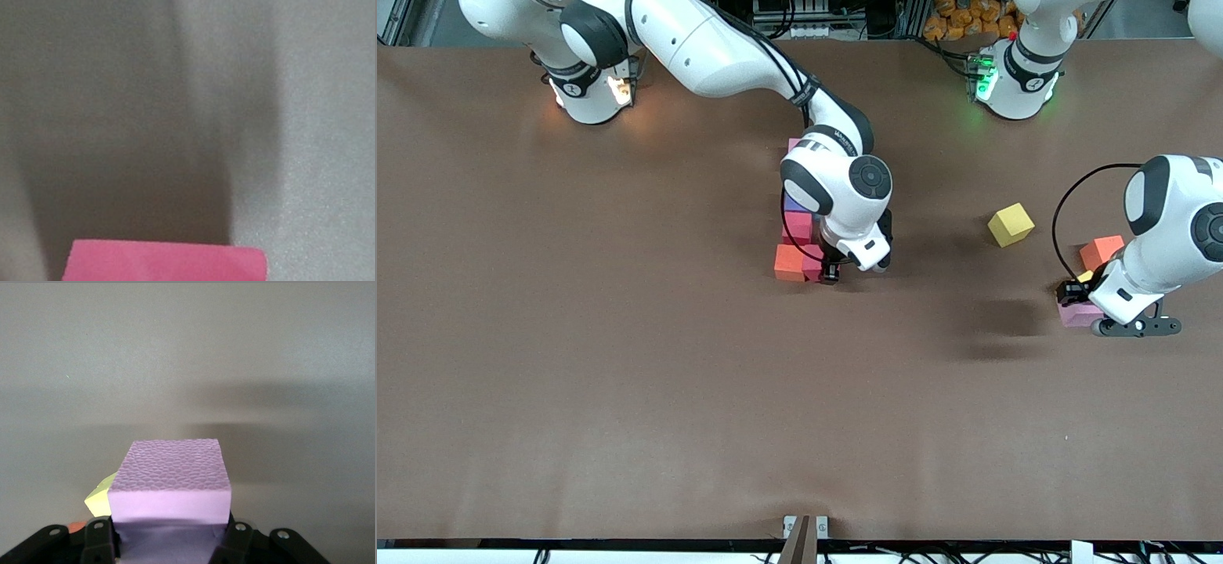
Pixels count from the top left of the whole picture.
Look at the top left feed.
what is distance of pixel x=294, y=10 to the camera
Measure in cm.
It's about 16.9 cm away.
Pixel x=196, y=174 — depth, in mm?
Somewhere near 184 mm.
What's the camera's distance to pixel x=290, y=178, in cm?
Maybe 18.3 cm.
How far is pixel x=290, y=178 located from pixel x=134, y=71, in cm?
Roughly 7.1 cm in a straight line.
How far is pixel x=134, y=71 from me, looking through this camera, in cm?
I'd estimate 17.5 cm.
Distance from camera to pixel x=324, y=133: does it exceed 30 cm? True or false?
false
